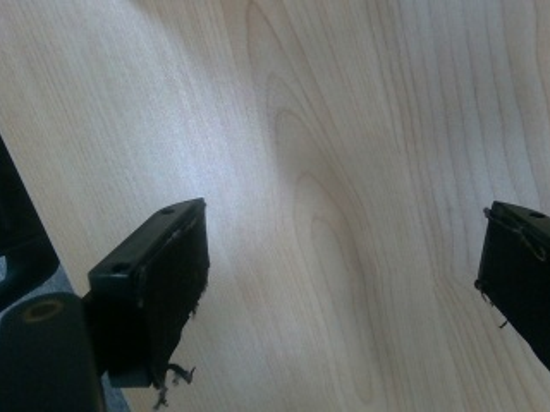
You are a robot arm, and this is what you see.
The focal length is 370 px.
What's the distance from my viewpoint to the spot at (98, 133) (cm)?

17.4 cm

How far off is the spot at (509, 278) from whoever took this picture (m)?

0.087 m

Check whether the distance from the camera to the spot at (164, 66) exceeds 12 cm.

Yes

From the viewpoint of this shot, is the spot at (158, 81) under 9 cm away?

No

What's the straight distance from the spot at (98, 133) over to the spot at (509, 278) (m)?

0.169 m

